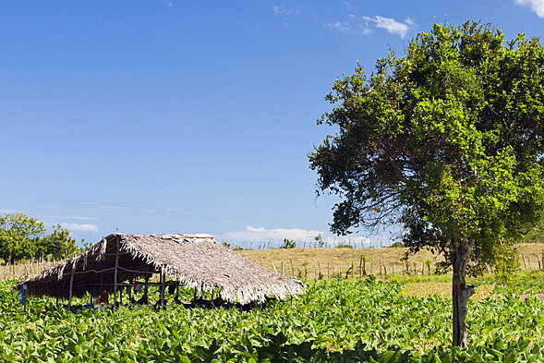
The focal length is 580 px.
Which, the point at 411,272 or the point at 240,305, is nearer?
the point at 240,305

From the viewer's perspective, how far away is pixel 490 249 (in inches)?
392

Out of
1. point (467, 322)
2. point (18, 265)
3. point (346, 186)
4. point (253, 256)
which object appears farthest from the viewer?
point (253, 256)

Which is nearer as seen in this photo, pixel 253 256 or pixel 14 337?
pixel 14 337

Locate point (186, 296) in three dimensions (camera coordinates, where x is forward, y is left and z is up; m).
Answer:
(20.47, 2.94, -4.00)

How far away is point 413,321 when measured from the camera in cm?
1514

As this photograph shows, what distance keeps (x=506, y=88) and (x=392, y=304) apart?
38.8ft

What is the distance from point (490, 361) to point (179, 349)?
16.5 feet

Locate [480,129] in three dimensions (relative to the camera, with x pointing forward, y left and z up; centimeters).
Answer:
(1022, -375, 93)

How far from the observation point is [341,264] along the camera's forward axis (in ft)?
186

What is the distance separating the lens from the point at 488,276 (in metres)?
30.9

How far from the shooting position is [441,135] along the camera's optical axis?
30.2 feet

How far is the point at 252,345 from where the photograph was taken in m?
10.1

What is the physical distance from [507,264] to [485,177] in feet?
6.96

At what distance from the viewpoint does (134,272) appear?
2186 cm

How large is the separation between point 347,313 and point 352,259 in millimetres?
44466

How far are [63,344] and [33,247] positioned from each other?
62.0 meters

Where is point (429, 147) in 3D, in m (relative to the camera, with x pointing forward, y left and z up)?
(9.65, -2.64, 0.57)

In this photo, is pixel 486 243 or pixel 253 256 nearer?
pixel 486 243

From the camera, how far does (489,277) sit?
98.4 ft

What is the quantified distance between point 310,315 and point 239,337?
4208 millimetres

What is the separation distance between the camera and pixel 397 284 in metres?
28.9

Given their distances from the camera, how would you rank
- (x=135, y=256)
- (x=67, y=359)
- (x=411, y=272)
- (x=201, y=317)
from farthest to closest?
(x=411, y=272) → (x=135, y=256) → (x=201, y=317) → (x=67, y=359)
